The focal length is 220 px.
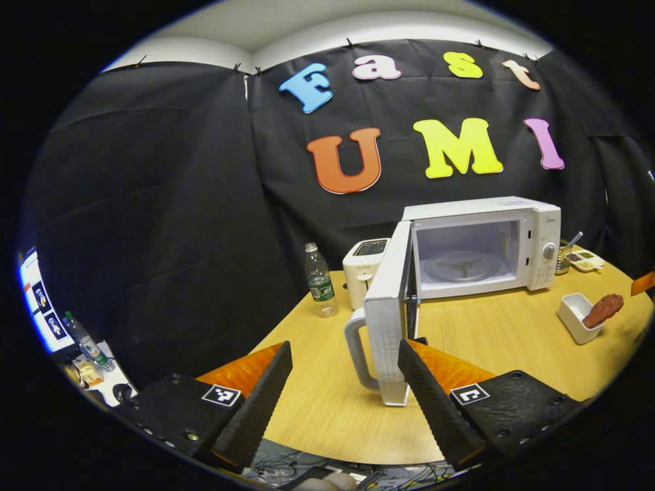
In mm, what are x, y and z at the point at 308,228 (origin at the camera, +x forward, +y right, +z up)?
(901, -79, 79)

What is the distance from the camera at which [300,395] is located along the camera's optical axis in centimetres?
28.1

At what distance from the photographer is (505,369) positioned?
0.201 m

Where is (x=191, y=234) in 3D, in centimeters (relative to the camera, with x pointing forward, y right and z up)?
(68.5, -49.9, 4.8)

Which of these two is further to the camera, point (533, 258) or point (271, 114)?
point (271, 114)

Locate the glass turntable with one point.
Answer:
(462, 266)

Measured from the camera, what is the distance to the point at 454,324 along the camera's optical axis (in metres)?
0.367

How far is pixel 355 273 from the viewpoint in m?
0.491

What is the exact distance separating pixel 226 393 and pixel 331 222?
2.677ft

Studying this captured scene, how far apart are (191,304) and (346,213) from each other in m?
0.721

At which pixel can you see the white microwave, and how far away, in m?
(529, 232), 0.330 m

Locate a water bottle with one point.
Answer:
(320,280)

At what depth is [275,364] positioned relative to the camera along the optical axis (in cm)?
10.6

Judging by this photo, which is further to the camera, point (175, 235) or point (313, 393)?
point (175, 235)

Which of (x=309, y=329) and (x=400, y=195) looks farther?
(x=400, y=195)

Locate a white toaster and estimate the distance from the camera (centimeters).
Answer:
[363, 269], 48.2 centimeters

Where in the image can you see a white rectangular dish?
(574, 315)

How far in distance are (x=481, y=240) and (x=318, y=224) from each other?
24.08 inches

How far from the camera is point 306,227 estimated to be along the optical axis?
2.968 ft

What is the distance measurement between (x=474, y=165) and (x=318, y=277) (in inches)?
29.34

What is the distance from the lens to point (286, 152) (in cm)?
83.5

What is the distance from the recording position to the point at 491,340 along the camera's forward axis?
280mm
